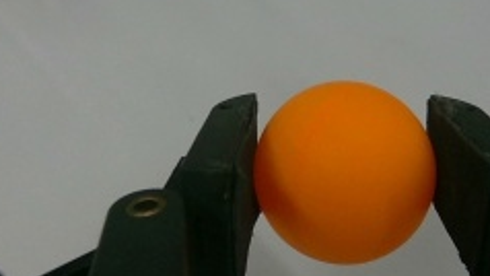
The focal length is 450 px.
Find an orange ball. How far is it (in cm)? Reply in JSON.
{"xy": [344, 153], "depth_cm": 7.7}
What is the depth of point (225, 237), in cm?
7.3
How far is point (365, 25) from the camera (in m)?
0.226
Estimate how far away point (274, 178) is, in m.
0.083
